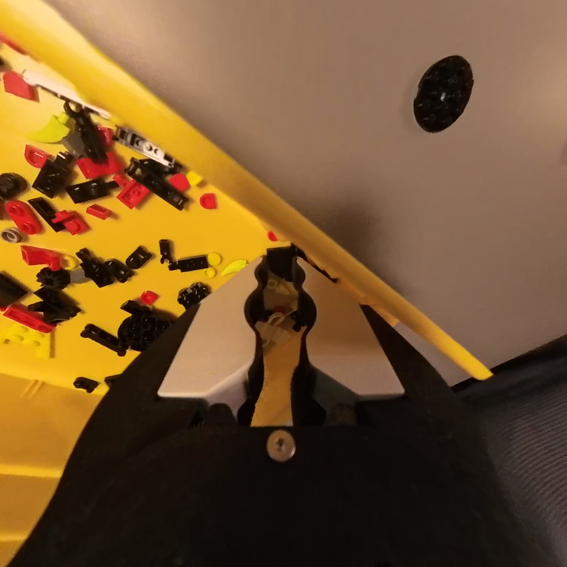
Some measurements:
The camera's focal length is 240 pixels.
<question>The black round Lego plate located at column 441, row 93 to the yellow tray located at column 243, row 174, how far?
(A) 9.9 cm
(B) 15.1 cm</question>
<answer>B</answer>
<question>Which one is farther, camera-wise: the yellow tray located at column 243, row 174 or the black round Lego plate located at column 441, row 93?
(A) the yellow tray
(B) the black round Lego plate</question>
<answer>B</answer>
<question>Let me know whether the grey table located at column 368, row 153 is farther from the camera than 8 cm.
(A) Yes
(B) No</question>
<answer>A</answer>
<question>From where the camera stands, is the spot at column 458, row 79 or the spot at column 410, row 277 closer?
(A) the spot at column 458, row 79
(B) the spot at column 410, row 277</question>
<answer>A</answer>
